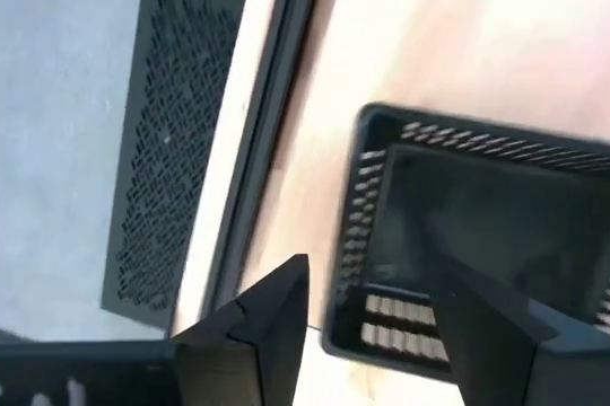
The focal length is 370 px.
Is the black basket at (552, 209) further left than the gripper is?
no
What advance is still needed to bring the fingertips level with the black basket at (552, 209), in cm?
8.7 cm
